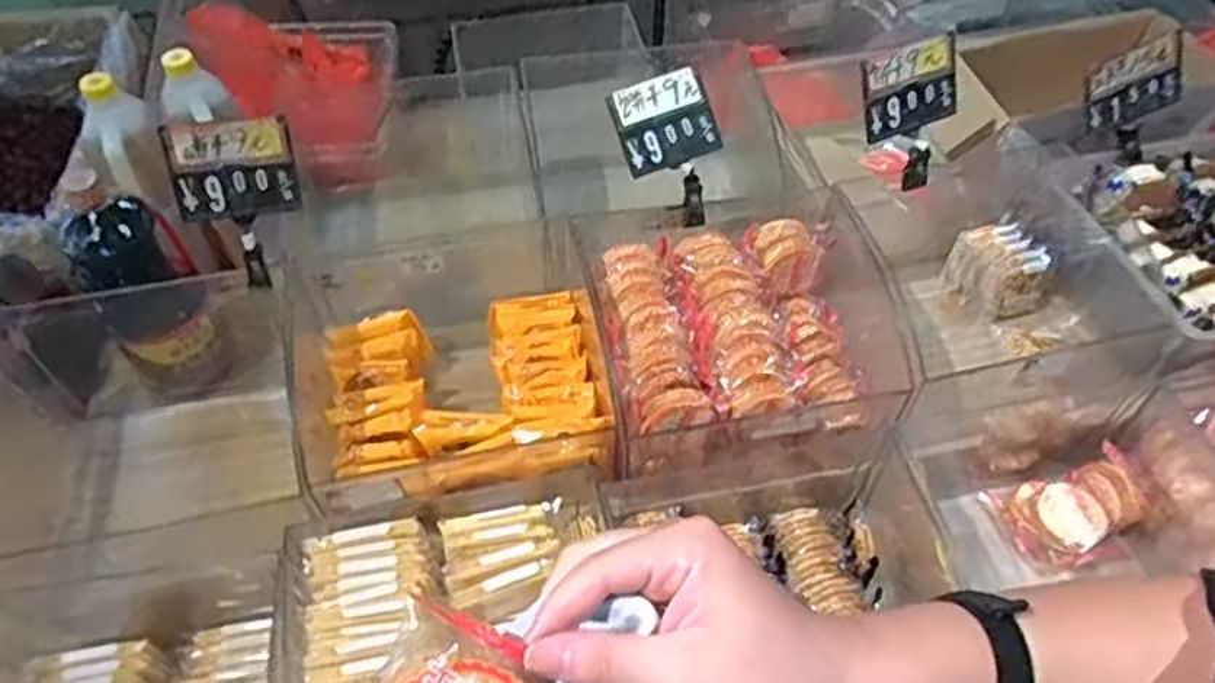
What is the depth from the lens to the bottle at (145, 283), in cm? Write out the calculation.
Opposite edges: (72, 171), (209, 386)
True size across the view ≈ 27.9 cm
Size in pixels = √((209 - 72)² + (386 - 171)²) = 255 px
Focal length ≈ 840 px
Depth = focal length · true size / size in pixels = 840 · 27.9 / 255 = 91.9 cm
